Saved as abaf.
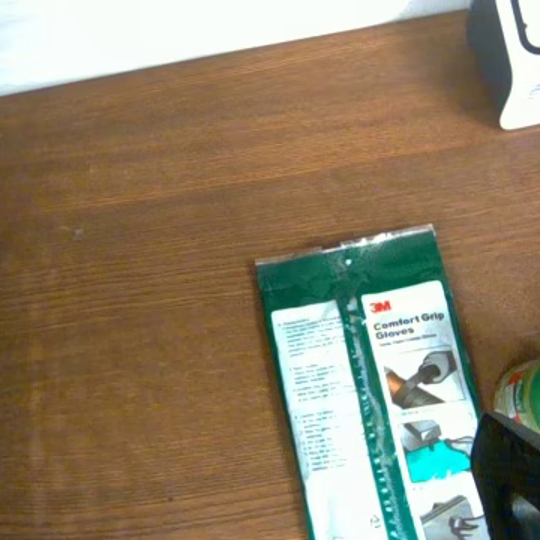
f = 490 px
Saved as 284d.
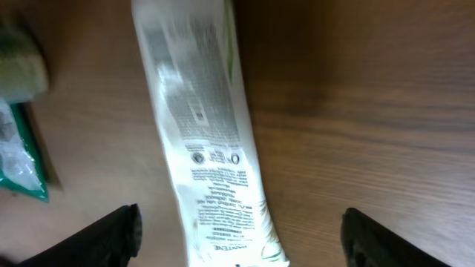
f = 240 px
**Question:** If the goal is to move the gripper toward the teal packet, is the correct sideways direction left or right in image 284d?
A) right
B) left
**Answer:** B

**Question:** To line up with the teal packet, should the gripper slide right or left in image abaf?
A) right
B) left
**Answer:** A

